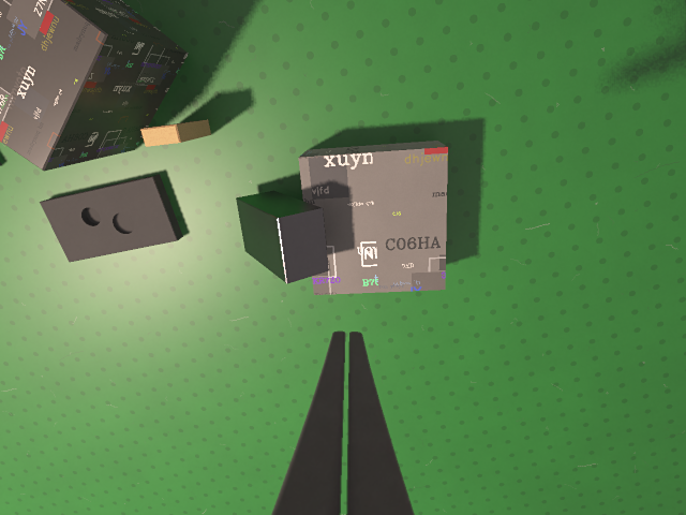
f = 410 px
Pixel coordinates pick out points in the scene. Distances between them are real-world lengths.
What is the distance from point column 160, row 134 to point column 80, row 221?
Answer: Approx. 12 centimetres
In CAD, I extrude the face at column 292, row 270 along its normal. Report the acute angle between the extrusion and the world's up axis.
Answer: Approx. 35°
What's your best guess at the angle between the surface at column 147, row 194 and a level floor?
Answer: Approx. 0°
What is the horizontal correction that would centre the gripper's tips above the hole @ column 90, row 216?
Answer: Approx. 20 centimetres
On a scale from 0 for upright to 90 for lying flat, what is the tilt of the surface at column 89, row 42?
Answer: Approx. 90°
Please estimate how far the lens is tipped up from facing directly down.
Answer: Approx. 22°
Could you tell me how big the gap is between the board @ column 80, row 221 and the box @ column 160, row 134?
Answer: Approx. 3 centimetres
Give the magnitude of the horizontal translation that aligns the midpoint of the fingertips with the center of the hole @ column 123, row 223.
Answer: Approx. 18 centimetres
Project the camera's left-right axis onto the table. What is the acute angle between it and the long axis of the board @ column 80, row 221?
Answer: Approx. 12°
